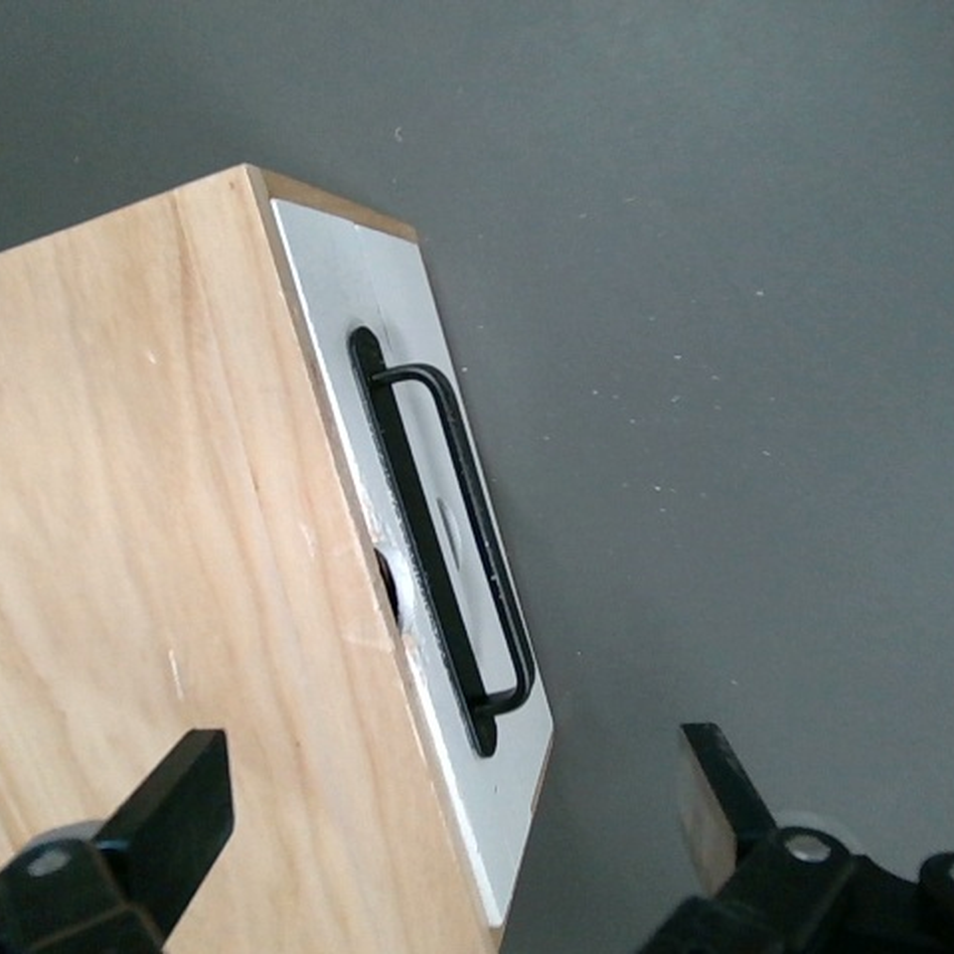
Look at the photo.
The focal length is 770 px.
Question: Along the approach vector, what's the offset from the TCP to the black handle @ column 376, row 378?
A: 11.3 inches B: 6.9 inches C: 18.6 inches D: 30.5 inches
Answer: B

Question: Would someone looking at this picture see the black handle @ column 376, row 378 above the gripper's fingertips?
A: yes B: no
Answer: A

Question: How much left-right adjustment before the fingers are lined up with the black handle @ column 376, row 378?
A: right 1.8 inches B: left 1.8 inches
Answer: B

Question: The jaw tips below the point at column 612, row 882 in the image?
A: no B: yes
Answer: A

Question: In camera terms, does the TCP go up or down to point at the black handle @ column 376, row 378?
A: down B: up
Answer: B

